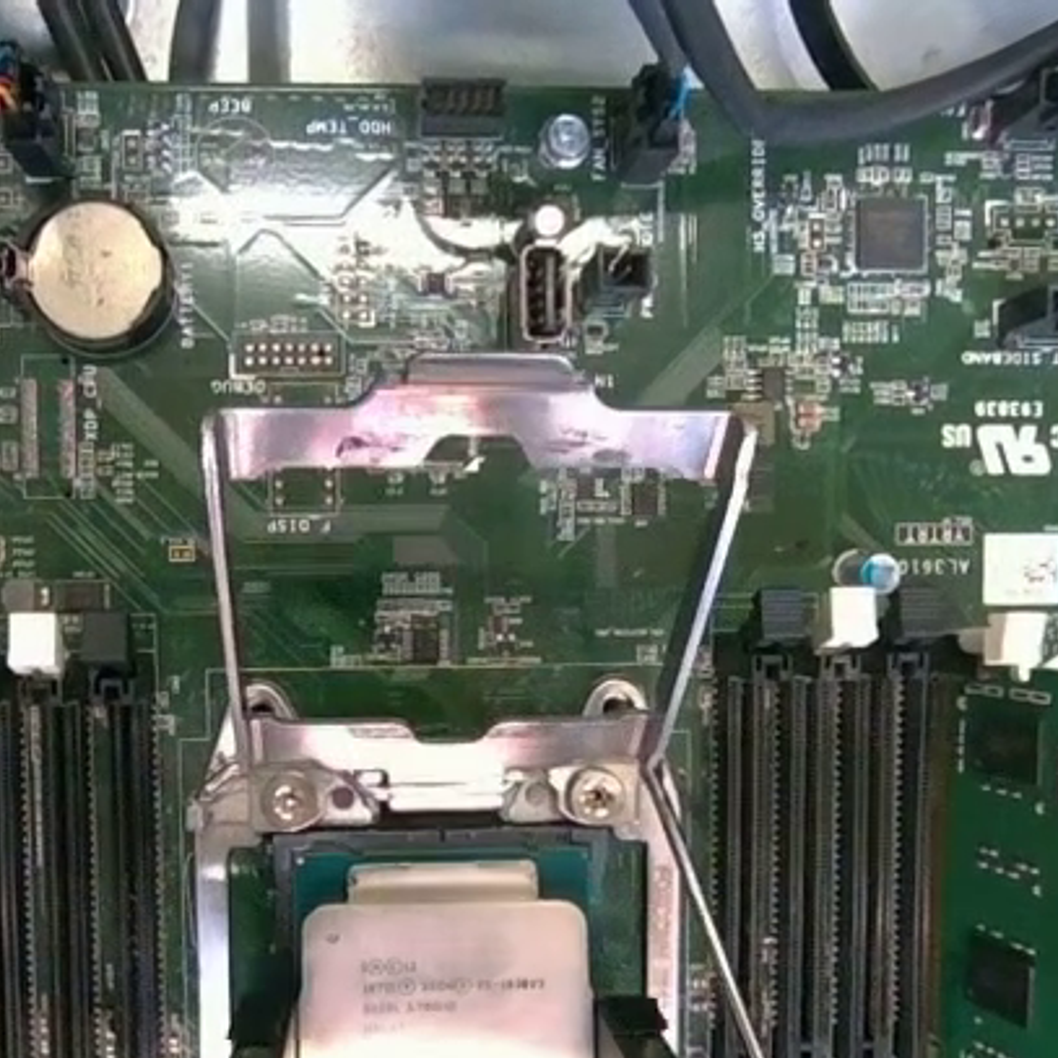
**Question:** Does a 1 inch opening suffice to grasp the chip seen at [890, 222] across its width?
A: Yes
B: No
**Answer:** A

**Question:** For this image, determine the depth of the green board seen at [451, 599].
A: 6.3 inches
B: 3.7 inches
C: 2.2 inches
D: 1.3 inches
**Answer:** A

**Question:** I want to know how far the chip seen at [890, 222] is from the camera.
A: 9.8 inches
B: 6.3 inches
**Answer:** B

